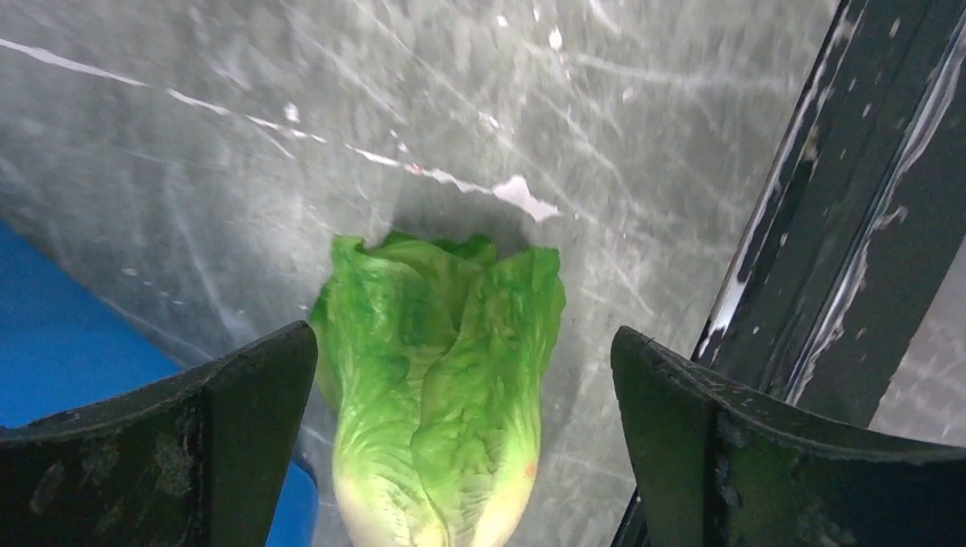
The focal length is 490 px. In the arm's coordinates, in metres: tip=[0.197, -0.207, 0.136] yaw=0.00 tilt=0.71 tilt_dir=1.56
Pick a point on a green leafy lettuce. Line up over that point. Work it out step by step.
Green leafy lettuce: pixel (434, 319)
Spot straight below the gripper: (465, 310)
Error right in the picture ≈ -0.011 m
Error up in the picture ≈ -0.004 m
Picture right, in the arm's axes = (cos(yaw), sin(yaw)) = (cos(0.00), sin(0.00)) = (1.000, 0.000)
Picture up, in the arm's axes = (-sin(yaw), cos(yaw)) = (0.000, 1.000)
Move = error right · picture right + error up · picture up = -0.011 · (1.000, 0.000) + (-0.004) · (0.000, 1.000) = (-0.011, -0.004) m
Target = tip + move = (0.197, -0.207) + (-0.011, -0.004) = (0.186, -0.211) m
Length of the move = √((-0.011)² + (-0.004)²) = 0.012 m
Lined up to begin with (within 0.02 m)? 0.012 < 0.02, so yes
